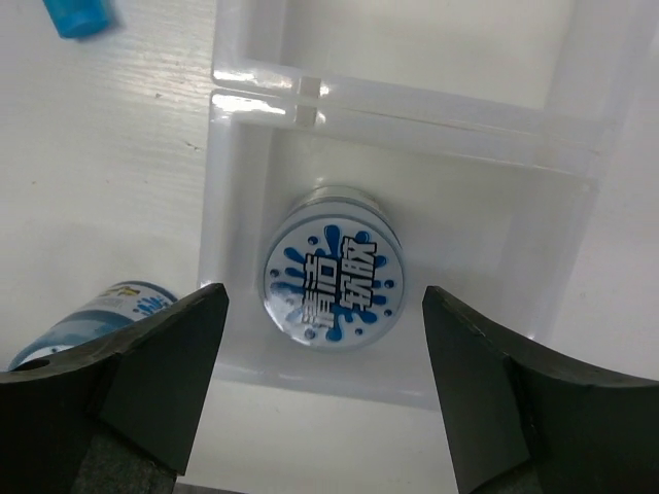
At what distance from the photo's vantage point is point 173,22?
0.20 metres

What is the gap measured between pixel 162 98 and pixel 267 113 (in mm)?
104

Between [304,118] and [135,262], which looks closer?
[304,118]

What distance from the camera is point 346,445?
278 millimetres

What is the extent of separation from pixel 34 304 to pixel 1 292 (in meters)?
0.02

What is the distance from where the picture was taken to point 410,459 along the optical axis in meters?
0.28

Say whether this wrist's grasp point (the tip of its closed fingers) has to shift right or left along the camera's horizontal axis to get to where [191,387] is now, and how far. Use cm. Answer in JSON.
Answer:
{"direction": "left", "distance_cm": 3.8}

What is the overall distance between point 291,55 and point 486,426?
0.19 m

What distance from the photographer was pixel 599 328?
253 mm

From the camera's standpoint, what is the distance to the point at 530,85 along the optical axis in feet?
0.69

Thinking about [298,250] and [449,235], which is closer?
[298,250]

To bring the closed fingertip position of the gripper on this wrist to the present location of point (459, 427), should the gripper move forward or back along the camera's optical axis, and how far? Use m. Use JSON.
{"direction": "back", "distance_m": 0.043}

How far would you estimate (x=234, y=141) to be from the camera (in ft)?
0.49

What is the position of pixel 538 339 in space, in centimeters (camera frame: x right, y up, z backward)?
(12.6, -6.0, -25.4)

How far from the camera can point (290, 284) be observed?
6.64 inches

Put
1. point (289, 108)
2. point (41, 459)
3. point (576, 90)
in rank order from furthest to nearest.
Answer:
point (576, 90), point (289, 108), point (41, 459)

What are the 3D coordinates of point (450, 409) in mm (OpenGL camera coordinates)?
(32, -47, -115)

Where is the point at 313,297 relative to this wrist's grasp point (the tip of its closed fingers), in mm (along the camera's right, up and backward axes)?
(-5, -4, -21)

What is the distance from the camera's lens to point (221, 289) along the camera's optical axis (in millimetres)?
149

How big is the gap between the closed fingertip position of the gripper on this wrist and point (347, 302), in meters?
0.02

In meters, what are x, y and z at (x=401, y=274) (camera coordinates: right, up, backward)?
(0.026, -0.012, -0.167)

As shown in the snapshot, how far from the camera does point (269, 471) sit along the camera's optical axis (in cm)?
28.5

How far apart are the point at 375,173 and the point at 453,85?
0.06 m

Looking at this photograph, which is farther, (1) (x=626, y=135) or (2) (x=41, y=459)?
(1) (x=626, y=135)

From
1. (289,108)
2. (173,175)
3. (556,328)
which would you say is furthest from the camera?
(556,328)

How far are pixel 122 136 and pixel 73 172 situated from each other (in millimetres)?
36

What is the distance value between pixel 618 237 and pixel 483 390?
8.00 inches
